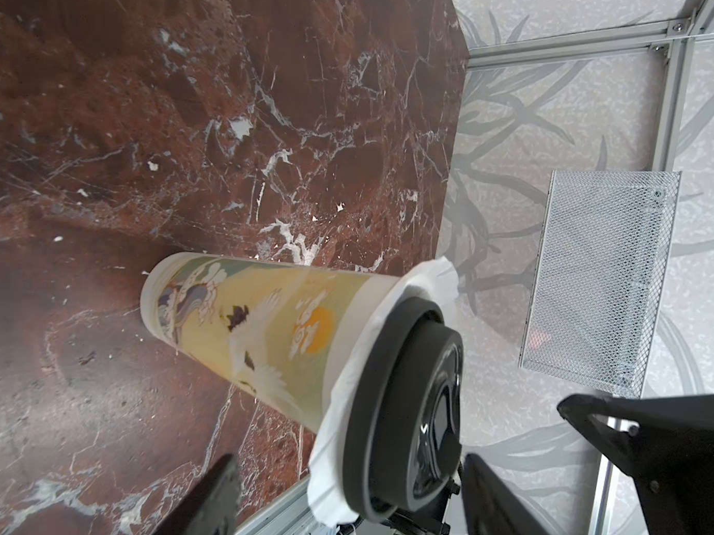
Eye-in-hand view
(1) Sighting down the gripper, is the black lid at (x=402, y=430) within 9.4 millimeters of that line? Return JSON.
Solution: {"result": false}
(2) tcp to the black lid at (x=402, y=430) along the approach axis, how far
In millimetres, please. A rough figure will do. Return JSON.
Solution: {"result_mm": 22}
